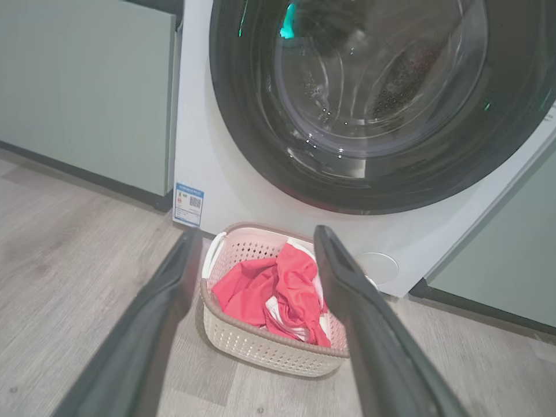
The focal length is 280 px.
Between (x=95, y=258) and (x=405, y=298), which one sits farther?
(x=405, y=298)

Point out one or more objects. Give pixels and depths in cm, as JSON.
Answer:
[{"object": "basket", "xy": [267, 354], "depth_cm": 45.7}, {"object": "red fabric", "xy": [267, 290], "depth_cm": 55.2}]

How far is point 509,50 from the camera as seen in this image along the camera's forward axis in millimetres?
377

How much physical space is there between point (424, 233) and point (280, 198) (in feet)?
1.011

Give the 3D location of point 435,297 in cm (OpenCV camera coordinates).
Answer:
(42.1, 23.9, 75.4)

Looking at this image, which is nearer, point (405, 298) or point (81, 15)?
point (81, 15)

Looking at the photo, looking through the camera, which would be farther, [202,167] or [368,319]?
[202,167]

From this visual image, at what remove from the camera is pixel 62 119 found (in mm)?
619

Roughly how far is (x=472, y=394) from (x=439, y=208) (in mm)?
419

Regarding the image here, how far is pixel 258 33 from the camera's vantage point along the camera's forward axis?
16.87 inches

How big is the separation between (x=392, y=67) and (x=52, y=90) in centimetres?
68.1

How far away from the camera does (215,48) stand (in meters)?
0.435

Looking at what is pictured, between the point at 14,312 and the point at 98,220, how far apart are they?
27.5 cm

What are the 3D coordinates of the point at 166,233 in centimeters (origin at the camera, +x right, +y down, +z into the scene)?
(-28.9, 6.5, 72.1)

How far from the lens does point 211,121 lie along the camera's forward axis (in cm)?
53.9

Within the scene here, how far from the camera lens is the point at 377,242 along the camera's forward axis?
0.626m

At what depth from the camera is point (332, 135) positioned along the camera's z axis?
1.779 ft

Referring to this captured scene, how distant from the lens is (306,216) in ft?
2.044
